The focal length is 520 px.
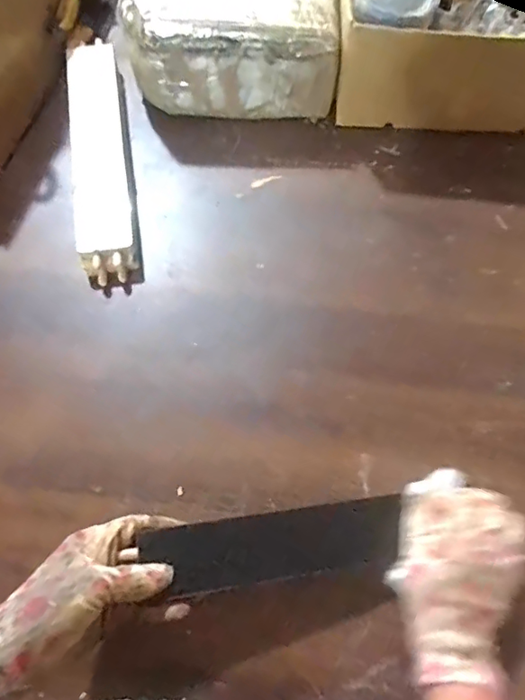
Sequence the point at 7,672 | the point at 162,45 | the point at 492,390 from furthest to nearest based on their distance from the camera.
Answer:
1. the point at 162,45
2. the point at 492,390
3. the point at 7,672

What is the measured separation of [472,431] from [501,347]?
0.306ft

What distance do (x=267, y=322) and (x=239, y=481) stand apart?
16.0 centimetres

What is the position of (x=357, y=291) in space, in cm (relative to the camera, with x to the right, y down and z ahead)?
(9.8, -6.0, 54.5)

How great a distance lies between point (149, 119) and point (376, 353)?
375 mm

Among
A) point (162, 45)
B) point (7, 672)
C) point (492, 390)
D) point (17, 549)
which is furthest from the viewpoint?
point (162, 45)

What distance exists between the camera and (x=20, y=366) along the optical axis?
0.50 meters

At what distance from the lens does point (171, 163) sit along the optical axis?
59.2 cm

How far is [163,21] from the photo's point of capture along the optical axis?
0.53 metres

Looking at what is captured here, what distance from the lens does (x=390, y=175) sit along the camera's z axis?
59.4 cm

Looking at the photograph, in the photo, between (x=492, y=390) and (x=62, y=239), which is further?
(x=62, y=239)

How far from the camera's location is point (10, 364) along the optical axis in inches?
19.83

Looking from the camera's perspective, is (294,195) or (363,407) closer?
(363,407)

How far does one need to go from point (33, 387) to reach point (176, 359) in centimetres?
13.4

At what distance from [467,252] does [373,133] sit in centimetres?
17.9

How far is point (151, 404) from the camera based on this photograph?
48.6 centimetres

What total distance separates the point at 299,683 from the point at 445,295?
38.2 cm

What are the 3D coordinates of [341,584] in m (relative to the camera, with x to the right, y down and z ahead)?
(0.066, 0.194, 0.426)

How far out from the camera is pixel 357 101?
23.02 inches

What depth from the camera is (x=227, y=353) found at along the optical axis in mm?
516

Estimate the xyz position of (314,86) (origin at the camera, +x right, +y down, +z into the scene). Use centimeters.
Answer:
(5.7, -28.4, 58.0)

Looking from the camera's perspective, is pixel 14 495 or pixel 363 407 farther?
pixel 363 407

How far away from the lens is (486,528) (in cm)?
37.6
